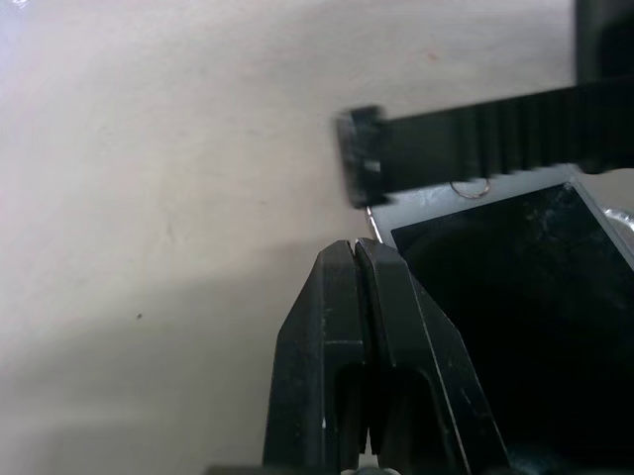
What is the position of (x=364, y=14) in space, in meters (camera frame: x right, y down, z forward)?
(0.022, -0.106, 0.182)

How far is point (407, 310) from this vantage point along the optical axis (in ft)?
0.220

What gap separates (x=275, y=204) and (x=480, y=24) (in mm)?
127

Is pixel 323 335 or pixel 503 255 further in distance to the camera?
pixel 503 255

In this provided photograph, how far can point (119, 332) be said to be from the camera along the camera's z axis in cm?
10.8

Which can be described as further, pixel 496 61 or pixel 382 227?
pixel 496 61

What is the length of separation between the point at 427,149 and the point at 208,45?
140 mm

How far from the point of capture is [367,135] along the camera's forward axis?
7.9 cm

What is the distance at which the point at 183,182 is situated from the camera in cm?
13.7

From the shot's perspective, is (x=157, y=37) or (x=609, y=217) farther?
(x=157, y=37)

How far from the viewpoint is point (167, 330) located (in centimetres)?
10.7

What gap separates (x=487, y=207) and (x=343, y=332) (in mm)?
74

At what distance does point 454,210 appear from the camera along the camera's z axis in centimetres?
11.5

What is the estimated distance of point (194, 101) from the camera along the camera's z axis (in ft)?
0.524

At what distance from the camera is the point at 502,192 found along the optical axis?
4.65 inches

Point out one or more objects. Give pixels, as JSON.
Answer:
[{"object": "white smartphone", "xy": [515, 298]}]

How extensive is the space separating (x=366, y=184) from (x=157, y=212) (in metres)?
0.081

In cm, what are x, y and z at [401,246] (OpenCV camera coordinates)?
(2.4, 0.2, 11.0)
